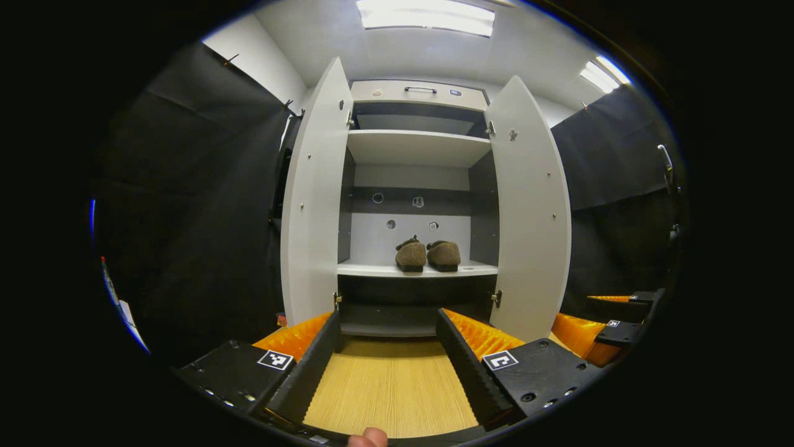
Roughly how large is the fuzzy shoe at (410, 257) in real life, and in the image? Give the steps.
Real size ≈ 8.8 cm
Endpoints: (397, 266), (424, 249)
Apparent size = √((424 − 397)² + (266 − 249)²) = 32 px
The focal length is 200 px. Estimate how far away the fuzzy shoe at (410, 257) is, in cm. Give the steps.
Depth = focal length × real size / apparent size = 200 × 8.8 / 32 = 55.0 cm
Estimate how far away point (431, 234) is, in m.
0.797
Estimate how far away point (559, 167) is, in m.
0.259
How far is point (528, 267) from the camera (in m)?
0.371
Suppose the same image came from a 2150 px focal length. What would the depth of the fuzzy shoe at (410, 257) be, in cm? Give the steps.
Depth = focal length × real size / apparent size = 2150 × 8.8 / 32 = 591.2 cm
